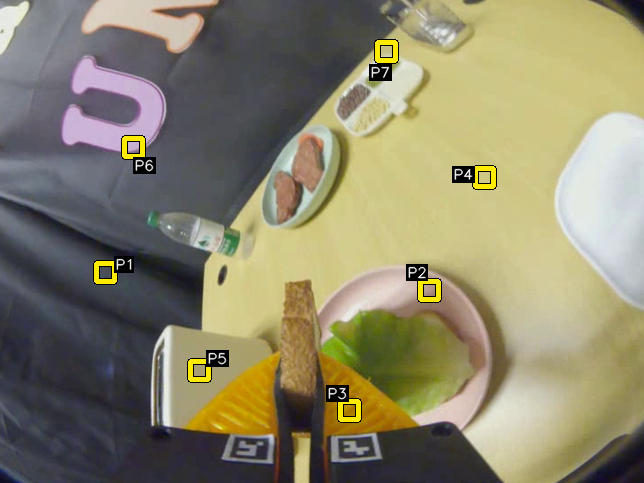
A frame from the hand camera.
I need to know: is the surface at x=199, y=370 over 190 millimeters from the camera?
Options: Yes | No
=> Yes
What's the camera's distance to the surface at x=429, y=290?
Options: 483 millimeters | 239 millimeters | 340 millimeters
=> 239 millimeters
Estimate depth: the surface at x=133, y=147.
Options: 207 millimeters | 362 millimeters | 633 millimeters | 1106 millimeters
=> 633 millimeters
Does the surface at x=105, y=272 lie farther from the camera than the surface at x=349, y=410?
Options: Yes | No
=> Yes
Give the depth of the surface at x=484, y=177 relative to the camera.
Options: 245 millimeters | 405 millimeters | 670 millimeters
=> 245 millimeters
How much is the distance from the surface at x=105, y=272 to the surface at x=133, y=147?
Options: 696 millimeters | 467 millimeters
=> 467 millimeters
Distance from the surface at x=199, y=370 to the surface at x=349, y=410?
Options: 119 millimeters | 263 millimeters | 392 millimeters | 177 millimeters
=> 263 millimeters
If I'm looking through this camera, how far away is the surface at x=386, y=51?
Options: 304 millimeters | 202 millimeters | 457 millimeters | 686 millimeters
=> 457 millimeters
